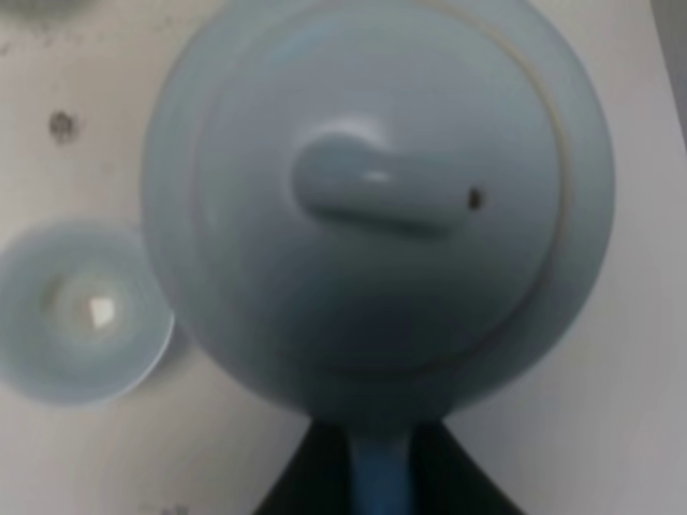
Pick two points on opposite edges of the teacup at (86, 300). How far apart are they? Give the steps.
True size ≈ 5.9 cm
Endpoints: (86, 224), (86, 401)
Size in pixels = 401 - 224 = 177 px
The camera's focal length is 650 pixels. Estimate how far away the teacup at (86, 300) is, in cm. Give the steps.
Depth = focal length * true size / size in pixels = 650 * 5.9 / 177 = 21.7 cm
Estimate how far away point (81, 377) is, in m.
0.220
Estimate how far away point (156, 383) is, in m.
0.245
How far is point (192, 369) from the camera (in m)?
0.249
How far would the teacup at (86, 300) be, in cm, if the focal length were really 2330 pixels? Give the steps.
Depth = focal length * true size / size in pixels = 2330 * 5.9 / 177 = 77.7 cm
